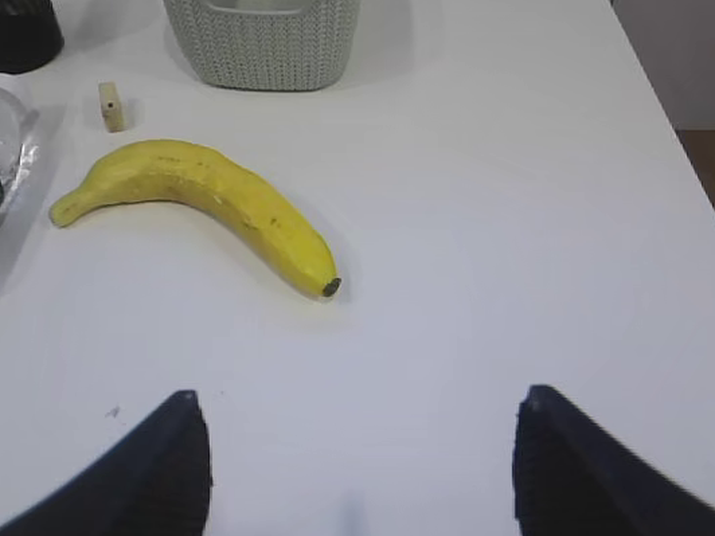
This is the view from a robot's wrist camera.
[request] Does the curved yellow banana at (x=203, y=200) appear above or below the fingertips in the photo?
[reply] above
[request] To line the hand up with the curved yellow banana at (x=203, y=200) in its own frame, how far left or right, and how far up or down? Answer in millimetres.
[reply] left 95 millimetres, down 64 millimetres
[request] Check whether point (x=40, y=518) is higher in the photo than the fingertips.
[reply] no
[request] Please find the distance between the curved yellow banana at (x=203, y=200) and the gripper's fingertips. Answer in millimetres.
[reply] 332 millimetres
